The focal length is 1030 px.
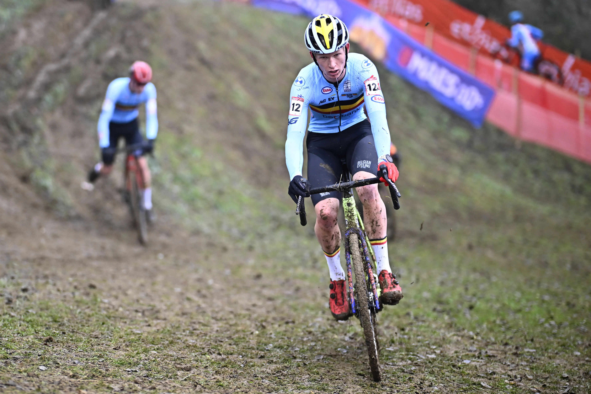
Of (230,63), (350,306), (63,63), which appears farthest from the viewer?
(230,63)

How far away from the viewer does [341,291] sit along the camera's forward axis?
10953 mm

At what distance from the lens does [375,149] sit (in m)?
11.0

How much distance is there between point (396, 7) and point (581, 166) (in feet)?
36.0

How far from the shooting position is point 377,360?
9641 millimetres

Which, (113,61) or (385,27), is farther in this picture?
(385,27)

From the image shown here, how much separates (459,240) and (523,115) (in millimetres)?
16266

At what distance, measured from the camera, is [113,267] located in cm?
1766

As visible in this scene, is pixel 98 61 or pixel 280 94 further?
pixel 280 94

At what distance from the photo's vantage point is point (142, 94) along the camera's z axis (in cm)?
2016

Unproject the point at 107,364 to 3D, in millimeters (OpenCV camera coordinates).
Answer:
(-1748, 1565, 9633)

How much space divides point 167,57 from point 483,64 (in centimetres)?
1391

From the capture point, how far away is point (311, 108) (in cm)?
1130

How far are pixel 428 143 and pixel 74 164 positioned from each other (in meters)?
20.5

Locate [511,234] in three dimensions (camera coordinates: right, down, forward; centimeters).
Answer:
(563, 96, 2692)

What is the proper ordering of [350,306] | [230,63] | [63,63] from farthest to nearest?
[230,63]
[63,63]
[350,306]

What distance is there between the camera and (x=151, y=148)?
775 inches

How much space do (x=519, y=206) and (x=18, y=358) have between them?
25.9 m

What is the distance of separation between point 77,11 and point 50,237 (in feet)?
45.1

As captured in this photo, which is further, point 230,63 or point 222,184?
point 230,63

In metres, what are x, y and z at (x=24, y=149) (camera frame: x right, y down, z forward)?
(-5.87, -1.02, 22.39)

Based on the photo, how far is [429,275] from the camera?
65.3 feet

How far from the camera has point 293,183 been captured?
31.8ft
